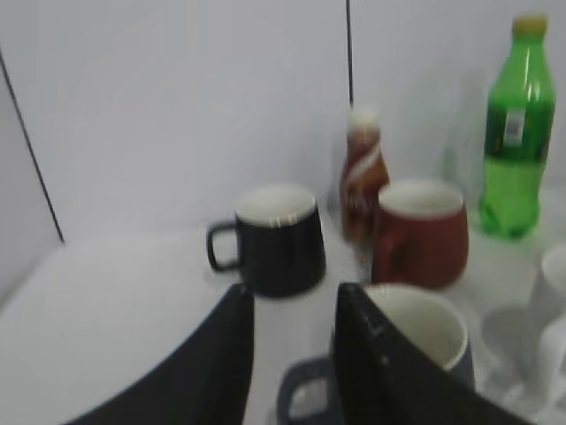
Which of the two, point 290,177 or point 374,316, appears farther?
point 290,177

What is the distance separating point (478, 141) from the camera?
56.9cm

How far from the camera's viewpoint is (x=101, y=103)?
1.676ft

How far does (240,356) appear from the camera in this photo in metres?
0.096

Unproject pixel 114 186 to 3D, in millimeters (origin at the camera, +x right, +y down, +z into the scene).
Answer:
(-213, -14, 552)

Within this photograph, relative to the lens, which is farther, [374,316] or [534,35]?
[534,35]

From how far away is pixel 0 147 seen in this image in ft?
1.592

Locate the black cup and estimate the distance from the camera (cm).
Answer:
(438, 328), 28.6 cm

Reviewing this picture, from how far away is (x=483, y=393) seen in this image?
30.1 cm

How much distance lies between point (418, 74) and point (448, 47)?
0.045 meters

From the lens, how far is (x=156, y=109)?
1.705 ft

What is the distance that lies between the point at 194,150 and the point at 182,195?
0.064 m

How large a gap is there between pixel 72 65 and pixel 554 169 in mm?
620

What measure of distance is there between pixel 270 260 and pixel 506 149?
26.2 cm

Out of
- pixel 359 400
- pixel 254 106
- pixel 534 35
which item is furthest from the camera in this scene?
pixel 254 106

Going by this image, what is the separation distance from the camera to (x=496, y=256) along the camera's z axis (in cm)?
45.2

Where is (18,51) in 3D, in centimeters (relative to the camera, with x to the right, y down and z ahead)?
(-29.0, -16.0, 48.1)

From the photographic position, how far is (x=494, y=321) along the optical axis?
1.198 ft
